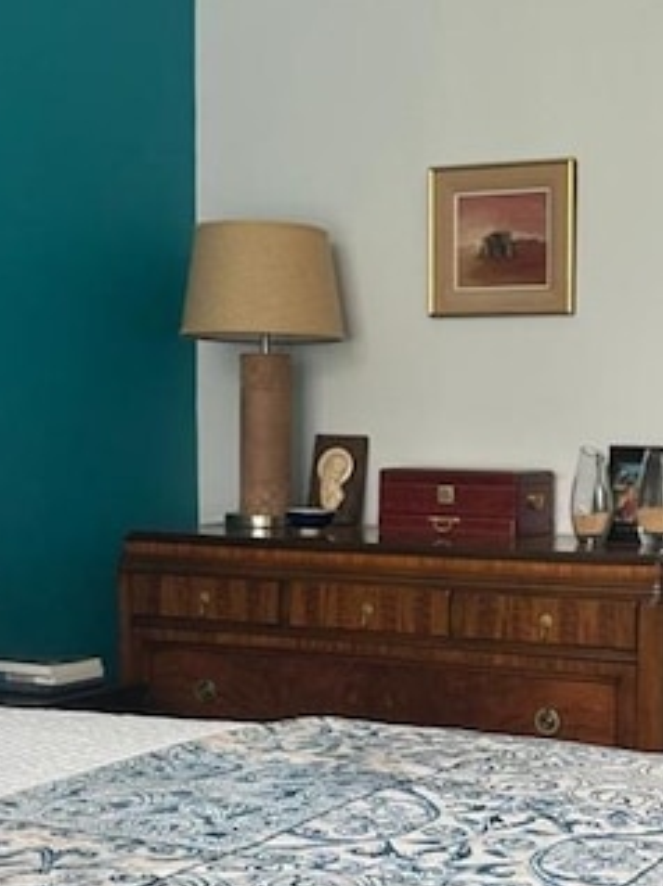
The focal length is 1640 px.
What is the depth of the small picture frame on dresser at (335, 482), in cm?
402.0
